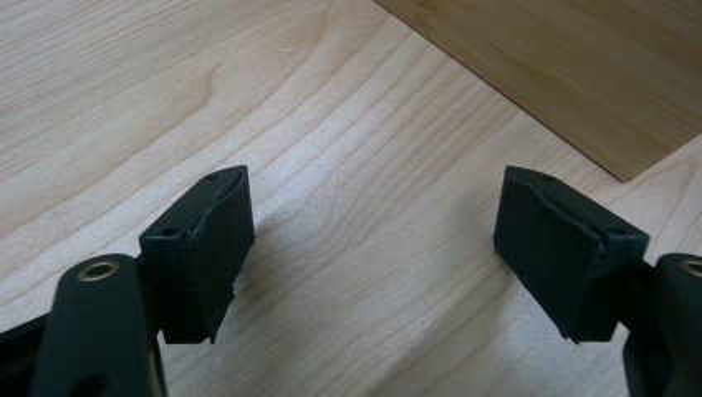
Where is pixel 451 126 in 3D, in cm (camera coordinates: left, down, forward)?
(-3.4, -2.4, 12.0)

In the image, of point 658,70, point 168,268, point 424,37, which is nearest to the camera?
point 168,268

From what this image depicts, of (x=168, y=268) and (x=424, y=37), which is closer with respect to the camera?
(x=168, y=268)

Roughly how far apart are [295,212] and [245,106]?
0.044 metres

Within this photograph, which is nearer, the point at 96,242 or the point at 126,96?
the point at 96,242

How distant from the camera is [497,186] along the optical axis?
110 millimetres

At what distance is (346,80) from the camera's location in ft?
0.420

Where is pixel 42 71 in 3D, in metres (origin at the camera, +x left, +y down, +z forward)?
(0.110, -0.045, 0.128)

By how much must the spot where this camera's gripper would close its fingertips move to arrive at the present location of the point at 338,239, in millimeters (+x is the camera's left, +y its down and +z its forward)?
(14, 5, -11)

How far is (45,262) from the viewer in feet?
0.321

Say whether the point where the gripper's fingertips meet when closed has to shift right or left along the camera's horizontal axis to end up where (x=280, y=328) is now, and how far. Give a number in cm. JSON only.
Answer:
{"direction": "left", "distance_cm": 2.8}

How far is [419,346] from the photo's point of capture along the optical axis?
0.090 m

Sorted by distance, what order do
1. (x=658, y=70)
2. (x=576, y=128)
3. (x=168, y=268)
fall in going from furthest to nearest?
1. (x=576, y=128)
2. (x=658, y=70)
3. (x=168, y=268)

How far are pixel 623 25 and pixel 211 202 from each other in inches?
4.07

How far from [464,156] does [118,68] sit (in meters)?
0.126

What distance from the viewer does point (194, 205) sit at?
70 mm

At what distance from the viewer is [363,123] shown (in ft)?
0.393

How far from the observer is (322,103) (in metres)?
0.123

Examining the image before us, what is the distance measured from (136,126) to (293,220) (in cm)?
6.4

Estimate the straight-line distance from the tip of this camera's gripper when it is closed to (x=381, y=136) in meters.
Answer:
0.027

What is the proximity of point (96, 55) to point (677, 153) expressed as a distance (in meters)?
0.205

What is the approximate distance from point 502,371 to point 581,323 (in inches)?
1.23

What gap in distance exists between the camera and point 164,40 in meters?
0.136

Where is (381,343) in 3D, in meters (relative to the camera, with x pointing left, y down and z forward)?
(-0.008, 0.037, 0.090)

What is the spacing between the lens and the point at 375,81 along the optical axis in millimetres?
128

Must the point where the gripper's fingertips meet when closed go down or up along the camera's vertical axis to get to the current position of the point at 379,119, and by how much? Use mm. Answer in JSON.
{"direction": "up", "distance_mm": 33}

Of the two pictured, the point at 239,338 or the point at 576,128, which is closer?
the point at 239,338
